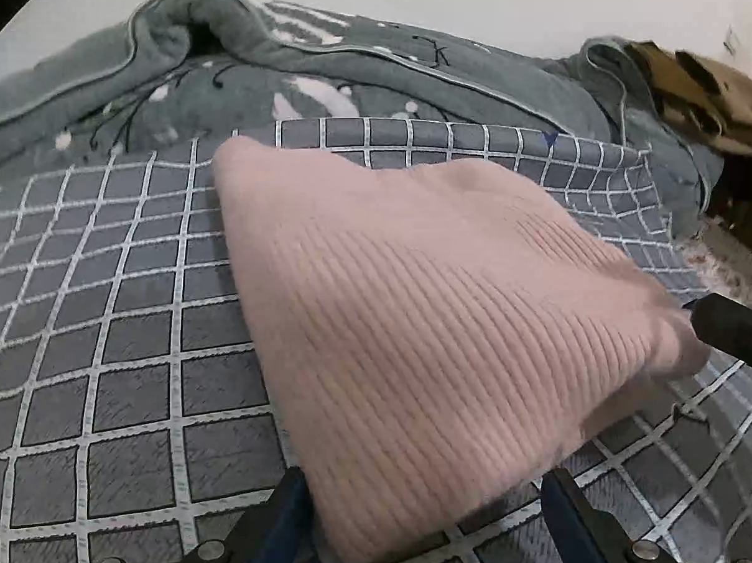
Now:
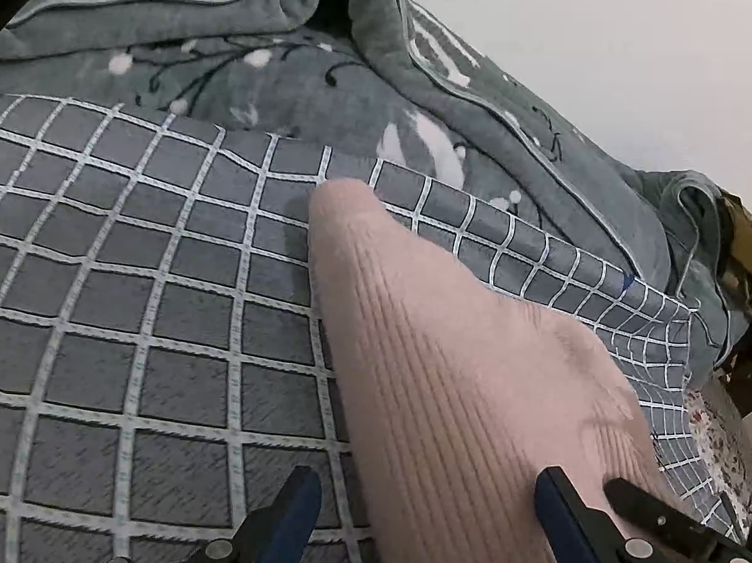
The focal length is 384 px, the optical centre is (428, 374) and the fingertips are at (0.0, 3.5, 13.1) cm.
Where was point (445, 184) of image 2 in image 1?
[339, 118]
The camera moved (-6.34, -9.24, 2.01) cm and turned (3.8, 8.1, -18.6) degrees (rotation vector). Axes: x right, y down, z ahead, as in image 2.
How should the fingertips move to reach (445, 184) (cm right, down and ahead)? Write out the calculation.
In image 1: (339, 118)
Lens distortion: large, but it mostly cancels out here
Corrected for the turn = (339, 118) rotated by (-3.8, -8.1, 18.6) degrees = (368, 124)
Shift in x = 368 - 445 = -77 px
Pixels from centre = 368 - 428 = -60 px
Depth = (focal length · move right - pixels from centre · move ahead) / shift = (384 · (-6.34) - (-60) · 2.01) / (-77) = (-2434.56 - (-120.6)) / (-77) = -2313.96 / (-77) = 30.1 cm
Right of the camera ≈ 1.5 cm
Down from the camera ≈ -16.3 cm
From the fingertips = (right, down, depth) - fingertips = (1.5, -16.3, 30.1) - (0.0, 3.5, 13.1) = (1.5, -19.8, 17.0) cm
Is that point where the fingertips would close? no
